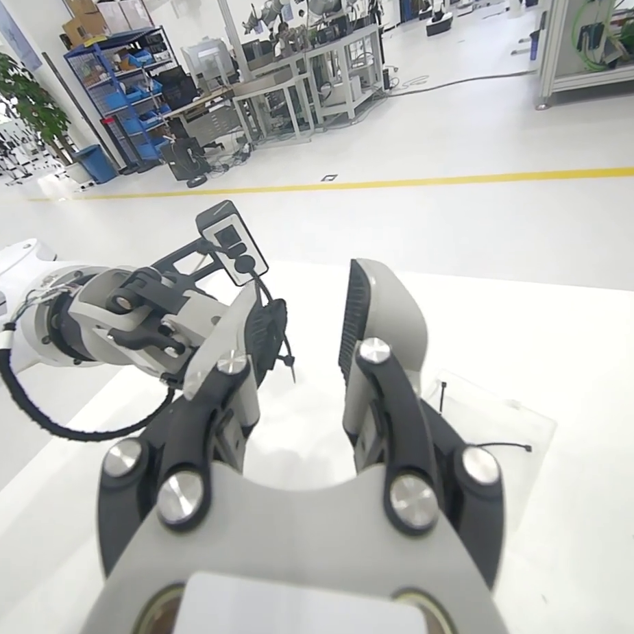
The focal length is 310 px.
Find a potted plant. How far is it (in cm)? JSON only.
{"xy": [13, 83], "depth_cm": 394.0}
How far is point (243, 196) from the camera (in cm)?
286.8
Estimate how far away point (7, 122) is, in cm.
464.4
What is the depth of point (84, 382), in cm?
158.5
